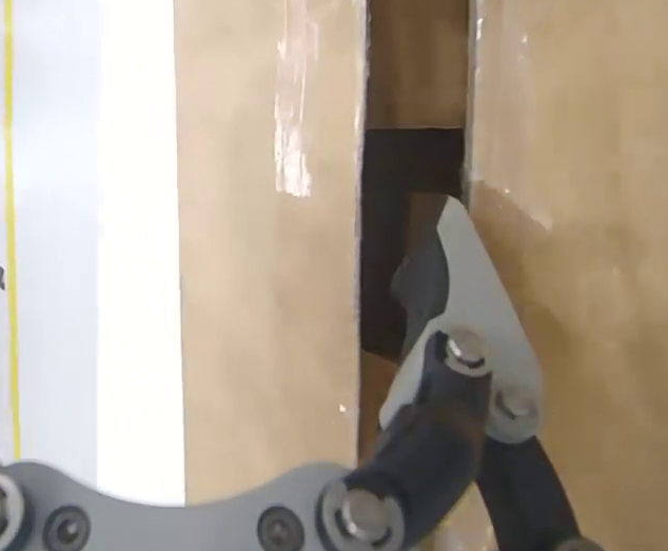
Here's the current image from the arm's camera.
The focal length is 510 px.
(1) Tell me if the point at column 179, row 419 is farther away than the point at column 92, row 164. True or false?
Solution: false
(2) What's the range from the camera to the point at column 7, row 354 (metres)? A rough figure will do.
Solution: 2.3 m
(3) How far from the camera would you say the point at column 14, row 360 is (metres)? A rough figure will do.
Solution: 2.2 m
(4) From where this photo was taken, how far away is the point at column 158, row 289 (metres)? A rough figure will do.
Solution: 0.5 m
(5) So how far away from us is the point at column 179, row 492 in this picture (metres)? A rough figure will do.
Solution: 0.5 m
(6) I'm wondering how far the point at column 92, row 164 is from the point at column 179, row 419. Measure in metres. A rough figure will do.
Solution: 1.4 m
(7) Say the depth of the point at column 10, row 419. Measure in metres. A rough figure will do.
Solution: 2.4 m
